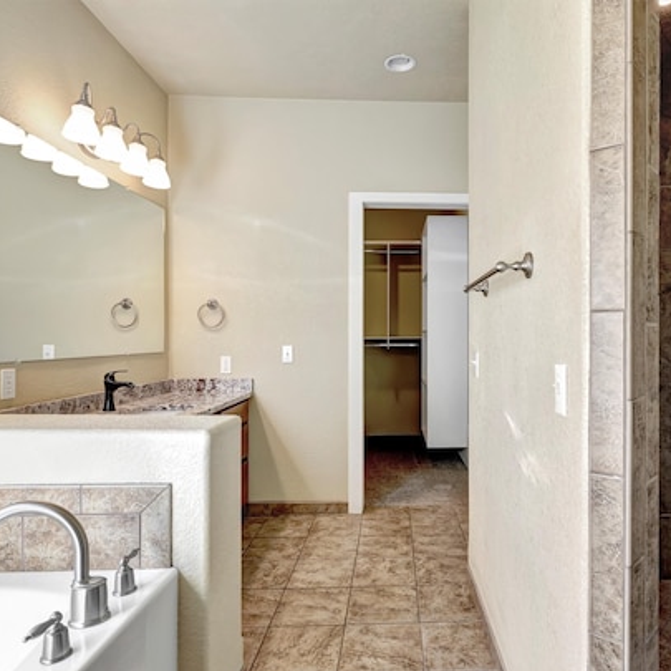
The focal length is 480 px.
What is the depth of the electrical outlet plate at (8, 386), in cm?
190.9
